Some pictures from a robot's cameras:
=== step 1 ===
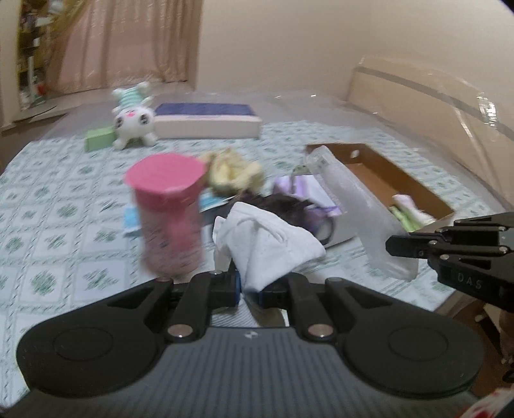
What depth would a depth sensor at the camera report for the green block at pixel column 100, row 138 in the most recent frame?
Roughly 57.7 centimeters

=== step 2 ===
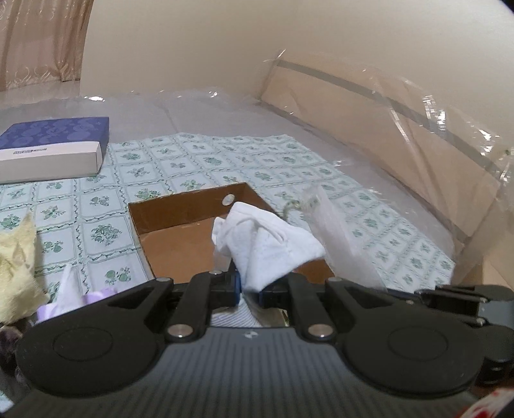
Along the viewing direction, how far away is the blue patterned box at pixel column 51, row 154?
Roughly 36.1 centimeters

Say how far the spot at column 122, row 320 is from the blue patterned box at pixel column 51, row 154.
Roughly 50.1 centimeters

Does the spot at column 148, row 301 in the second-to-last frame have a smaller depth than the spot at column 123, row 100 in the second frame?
Yes

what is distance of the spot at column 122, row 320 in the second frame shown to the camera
Roughly 5.8 centimeters

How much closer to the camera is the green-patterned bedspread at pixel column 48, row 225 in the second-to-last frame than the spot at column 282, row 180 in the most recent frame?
32.2 centimeters

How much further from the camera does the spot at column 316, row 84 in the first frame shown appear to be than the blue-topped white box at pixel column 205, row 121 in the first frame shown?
Roughly 92.2 centimeters

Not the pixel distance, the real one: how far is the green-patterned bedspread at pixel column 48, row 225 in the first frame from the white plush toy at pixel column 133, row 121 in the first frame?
Roughly 36.4 centimeters

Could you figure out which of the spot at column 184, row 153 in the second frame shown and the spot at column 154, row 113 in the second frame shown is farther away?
The spot at column 154, row 113 in the second frame shown

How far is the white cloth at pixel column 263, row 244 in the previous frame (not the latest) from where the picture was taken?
Roughly 11.8 centimeters

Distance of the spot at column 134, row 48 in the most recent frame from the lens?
Roughly 95.0 centimeters

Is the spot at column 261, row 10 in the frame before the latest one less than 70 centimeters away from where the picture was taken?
No

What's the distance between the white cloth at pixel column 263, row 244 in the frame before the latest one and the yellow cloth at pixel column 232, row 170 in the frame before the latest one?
Roughly 34.8 centimeters

